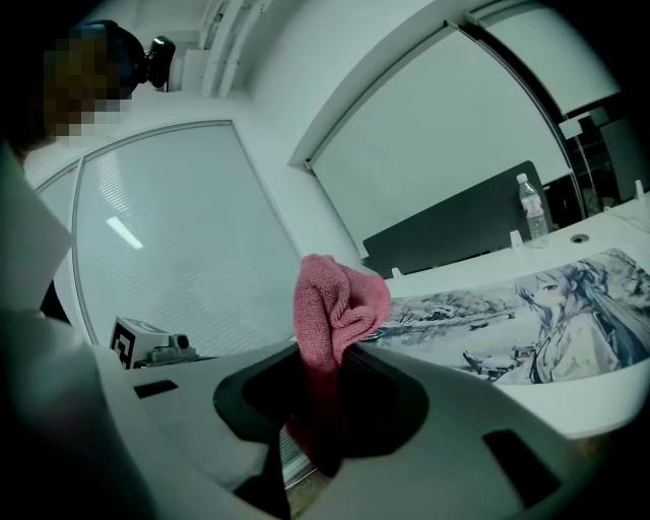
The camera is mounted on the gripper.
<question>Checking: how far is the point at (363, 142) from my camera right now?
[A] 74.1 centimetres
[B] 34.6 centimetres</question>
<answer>A</answer>
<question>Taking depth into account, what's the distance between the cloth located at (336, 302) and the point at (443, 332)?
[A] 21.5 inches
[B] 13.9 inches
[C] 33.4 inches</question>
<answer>B</answer>
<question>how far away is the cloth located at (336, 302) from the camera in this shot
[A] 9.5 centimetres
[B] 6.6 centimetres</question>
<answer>A</answer>
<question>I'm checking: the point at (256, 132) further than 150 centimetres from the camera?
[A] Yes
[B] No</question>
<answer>B</answer>
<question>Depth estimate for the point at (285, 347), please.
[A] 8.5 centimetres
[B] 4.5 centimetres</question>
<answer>A</answer>
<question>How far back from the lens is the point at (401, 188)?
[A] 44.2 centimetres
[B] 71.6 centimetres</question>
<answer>B</answer>
